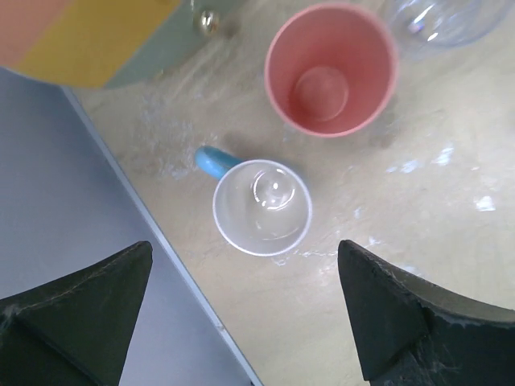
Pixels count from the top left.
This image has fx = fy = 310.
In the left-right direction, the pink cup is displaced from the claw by 0.079 m right.
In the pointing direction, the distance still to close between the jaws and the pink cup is 0.223 m.
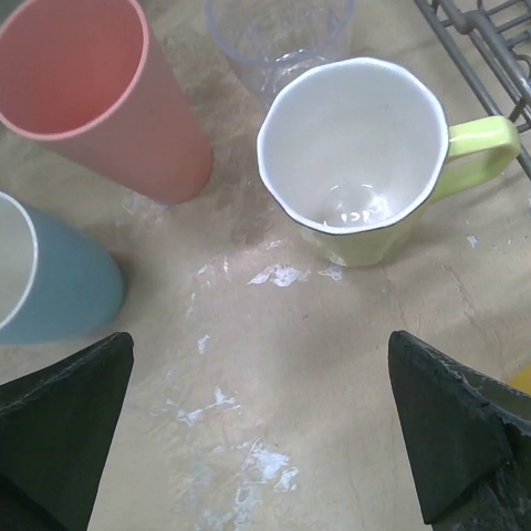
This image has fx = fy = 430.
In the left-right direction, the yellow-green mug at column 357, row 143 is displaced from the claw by 0.053 m right.
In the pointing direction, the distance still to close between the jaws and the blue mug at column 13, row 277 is 0.101 m.
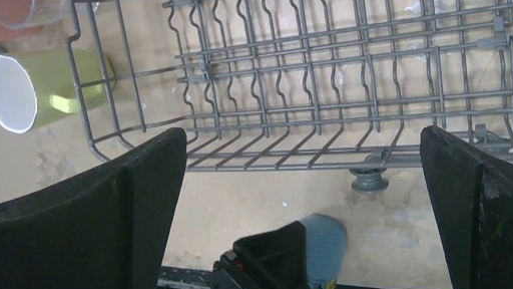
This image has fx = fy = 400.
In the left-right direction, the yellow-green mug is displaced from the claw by 0.292 m left.
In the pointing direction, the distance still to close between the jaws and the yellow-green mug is 0.179 m.
